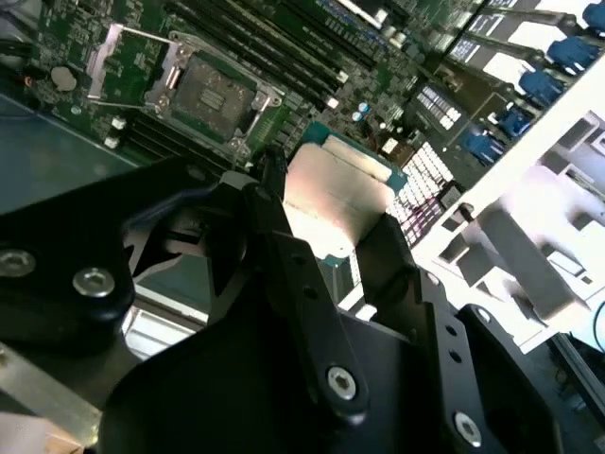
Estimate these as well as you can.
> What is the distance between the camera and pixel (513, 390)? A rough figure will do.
9 cm.
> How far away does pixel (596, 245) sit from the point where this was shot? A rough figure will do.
41 cm.
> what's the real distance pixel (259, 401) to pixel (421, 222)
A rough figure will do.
20 cm.
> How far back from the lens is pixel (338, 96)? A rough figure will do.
30 cm.
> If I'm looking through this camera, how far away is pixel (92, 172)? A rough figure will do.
31 cm.
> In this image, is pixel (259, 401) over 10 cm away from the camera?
No.
